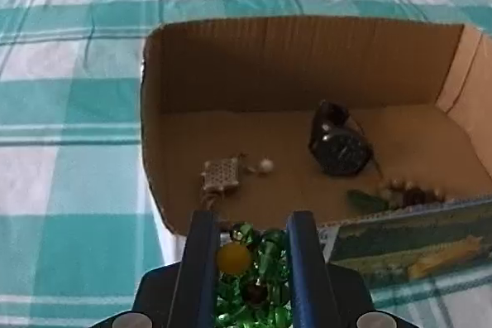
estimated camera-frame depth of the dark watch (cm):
39.5
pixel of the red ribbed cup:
Not found.
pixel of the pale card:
No pale card in view.
